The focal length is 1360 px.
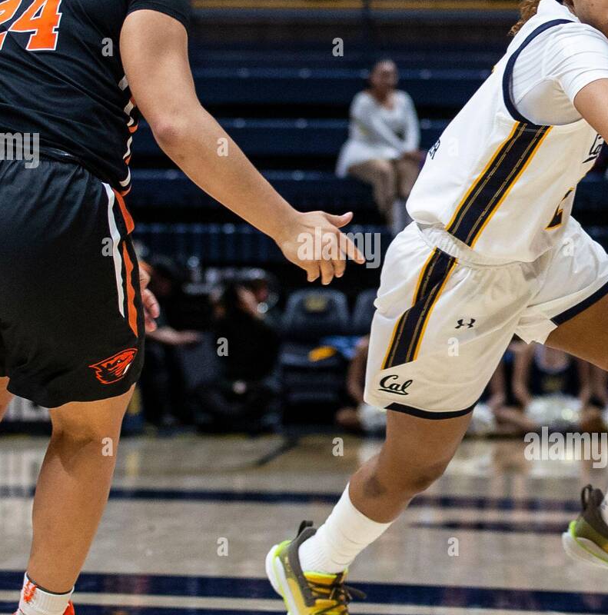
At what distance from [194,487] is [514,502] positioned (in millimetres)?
1647

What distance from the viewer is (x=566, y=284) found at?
11.7ft

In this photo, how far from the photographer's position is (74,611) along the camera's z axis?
375 centimetres

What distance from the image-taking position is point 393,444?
3602 millimetres

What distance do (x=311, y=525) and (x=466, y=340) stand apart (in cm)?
84

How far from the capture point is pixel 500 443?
30.0 feet

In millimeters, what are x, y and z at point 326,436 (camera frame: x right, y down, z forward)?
(158, 906, 9595)

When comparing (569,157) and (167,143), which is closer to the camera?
(167,143)

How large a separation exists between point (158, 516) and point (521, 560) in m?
1.73

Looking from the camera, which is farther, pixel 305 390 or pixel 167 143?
pixel 305 390

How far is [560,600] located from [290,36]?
1047cm

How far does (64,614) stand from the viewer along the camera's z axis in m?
3.19

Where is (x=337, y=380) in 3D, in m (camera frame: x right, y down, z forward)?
(0.24, 0.52, 9.84)

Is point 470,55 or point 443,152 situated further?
point 470,55

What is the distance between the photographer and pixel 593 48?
3.07 meters

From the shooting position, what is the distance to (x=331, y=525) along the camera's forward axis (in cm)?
378

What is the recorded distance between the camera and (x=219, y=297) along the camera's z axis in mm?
9526

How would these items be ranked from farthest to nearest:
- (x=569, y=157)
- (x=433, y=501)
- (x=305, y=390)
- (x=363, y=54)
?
1. (x=363, y=54)
2. (x=305, y=390)
3. (x=433, y=501)
4. (x=569, y=157)

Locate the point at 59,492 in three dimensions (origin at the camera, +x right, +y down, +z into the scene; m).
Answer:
(-0.55, 0.42, 3.10)

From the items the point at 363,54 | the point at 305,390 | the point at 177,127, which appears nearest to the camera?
the point at 177,127

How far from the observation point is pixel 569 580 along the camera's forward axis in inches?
184

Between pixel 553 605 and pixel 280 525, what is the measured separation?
1798 mm

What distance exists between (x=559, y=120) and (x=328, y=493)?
3.77m
